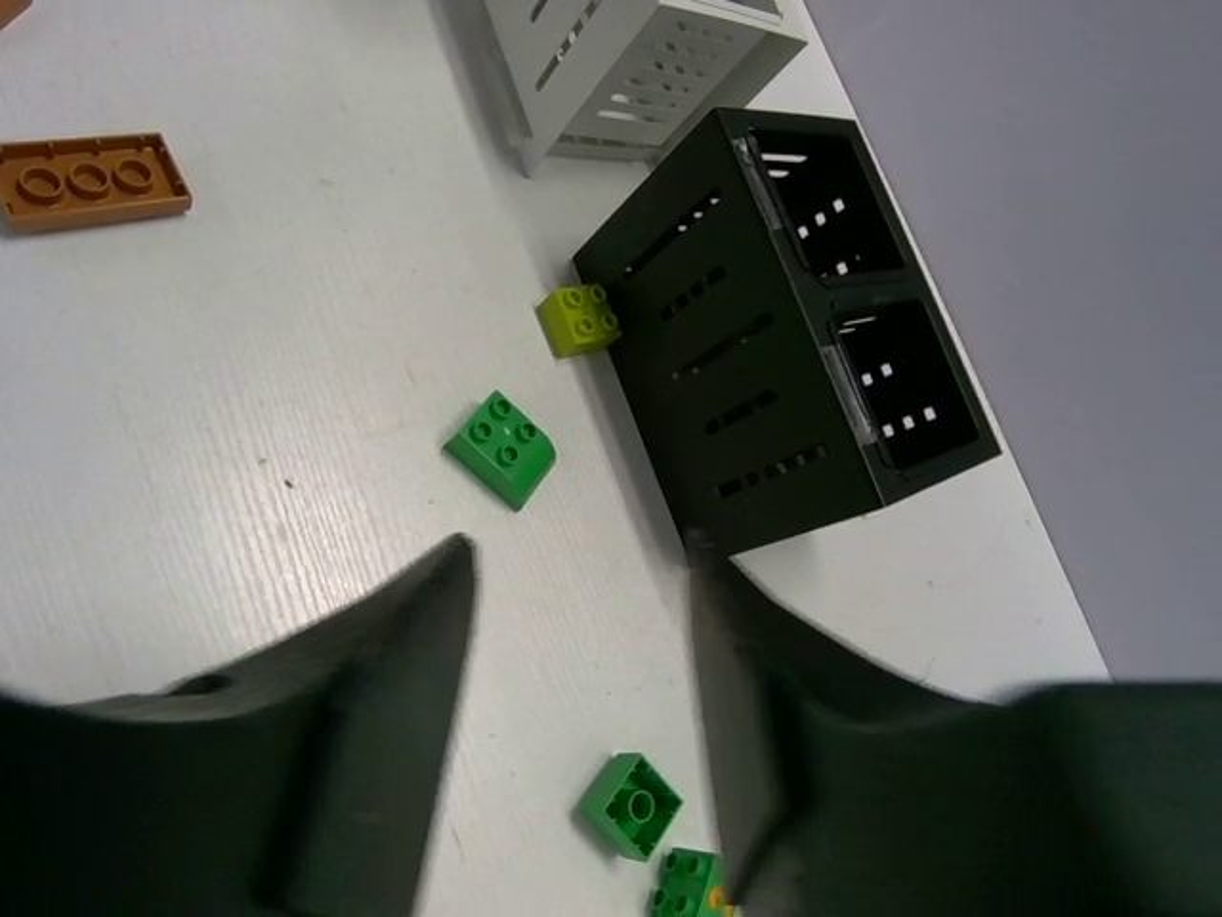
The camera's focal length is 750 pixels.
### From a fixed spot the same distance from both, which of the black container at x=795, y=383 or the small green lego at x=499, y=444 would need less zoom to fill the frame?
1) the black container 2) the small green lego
1

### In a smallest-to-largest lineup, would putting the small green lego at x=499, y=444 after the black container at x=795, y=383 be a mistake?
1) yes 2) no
1

